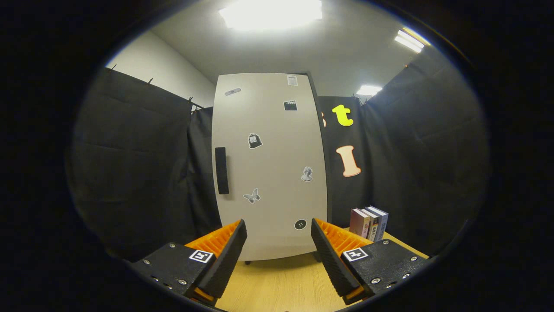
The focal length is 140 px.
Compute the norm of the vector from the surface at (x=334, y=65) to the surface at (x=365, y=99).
about 129.5 cm
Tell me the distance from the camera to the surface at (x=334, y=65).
about 173.0 cm
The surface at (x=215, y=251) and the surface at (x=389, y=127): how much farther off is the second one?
about 75.4 cm
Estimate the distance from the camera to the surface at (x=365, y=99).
about 111.2 cm
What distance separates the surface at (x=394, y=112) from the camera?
about 73.3 cm
